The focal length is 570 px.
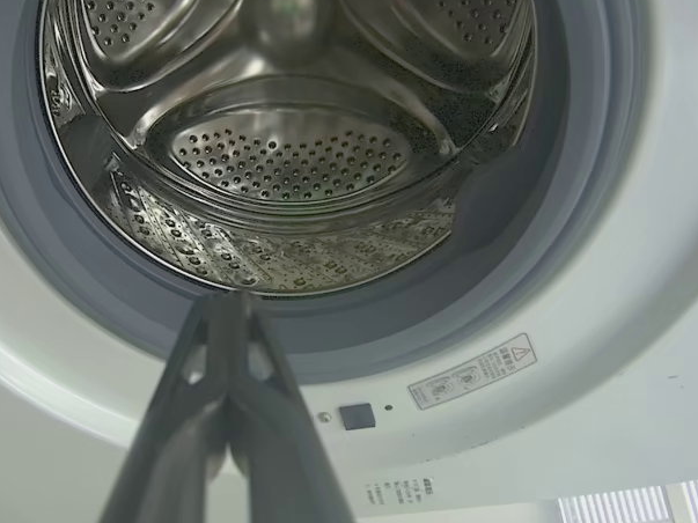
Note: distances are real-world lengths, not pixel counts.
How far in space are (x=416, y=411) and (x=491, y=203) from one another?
150 mm

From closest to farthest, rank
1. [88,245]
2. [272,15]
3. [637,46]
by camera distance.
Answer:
[637,46]
[88,245]
[272,15]

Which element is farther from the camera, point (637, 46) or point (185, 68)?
point (185, 68)

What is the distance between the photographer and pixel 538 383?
39.1 centimetres

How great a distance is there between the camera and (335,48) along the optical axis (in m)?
0.651

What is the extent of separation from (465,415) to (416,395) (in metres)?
0.037

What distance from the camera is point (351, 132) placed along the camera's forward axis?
2.340 ft

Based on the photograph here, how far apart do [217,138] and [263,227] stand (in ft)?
0.421

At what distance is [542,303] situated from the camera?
1.188ft

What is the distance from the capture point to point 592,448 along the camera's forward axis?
0.403m

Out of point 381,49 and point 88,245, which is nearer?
point 88,245

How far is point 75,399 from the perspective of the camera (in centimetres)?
38.7

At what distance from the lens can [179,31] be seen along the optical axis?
626 mm

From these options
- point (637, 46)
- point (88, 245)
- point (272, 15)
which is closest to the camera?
point (637, 46)

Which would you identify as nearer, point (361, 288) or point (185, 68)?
point (361, 288)

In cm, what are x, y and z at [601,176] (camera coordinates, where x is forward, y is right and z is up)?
(31.7, 12.5, 4.3)

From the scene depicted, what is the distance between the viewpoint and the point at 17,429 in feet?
1.262

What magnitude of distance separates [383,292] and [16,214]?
0.802 ft

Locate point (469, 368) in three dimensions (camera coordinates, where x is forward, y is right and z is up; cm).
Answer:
(38.9, 7.5, -7.0)

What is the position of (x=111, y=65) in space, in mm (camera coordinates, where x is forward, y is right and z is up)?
(639, -278, 233)

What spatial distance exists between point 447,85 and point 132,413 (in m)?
0.497

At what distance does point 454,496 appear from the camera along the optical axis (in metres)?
0.431

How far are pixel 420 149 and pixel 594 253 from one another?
1.340ft
